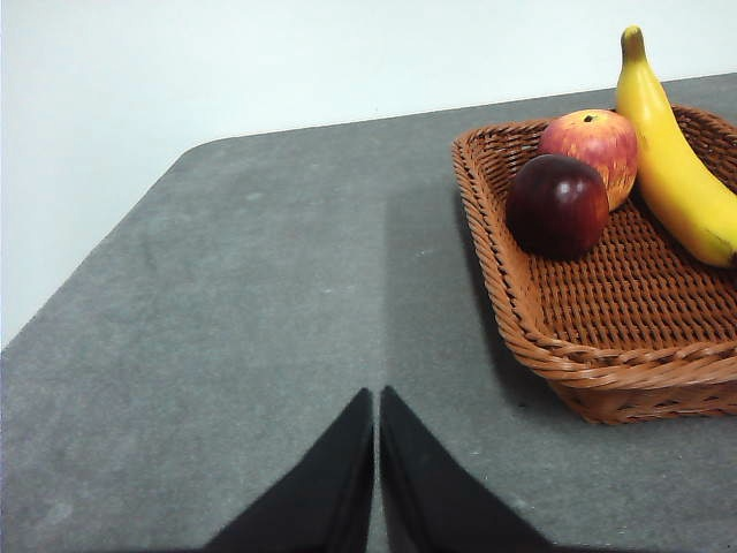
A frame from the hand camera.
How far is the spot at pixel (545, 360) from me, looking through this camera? 21.7 centimeters
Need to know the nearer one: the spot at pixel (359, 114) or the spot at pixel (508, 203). the spot at pixel (508, 203)
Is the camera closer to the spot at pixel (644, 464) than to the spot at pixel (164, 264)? yes
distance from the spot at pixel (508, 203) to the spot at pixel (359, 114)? 40.4 centimeters
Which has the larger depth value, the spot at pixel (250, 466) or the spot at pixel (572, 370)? the spot at pixel (250, 466)
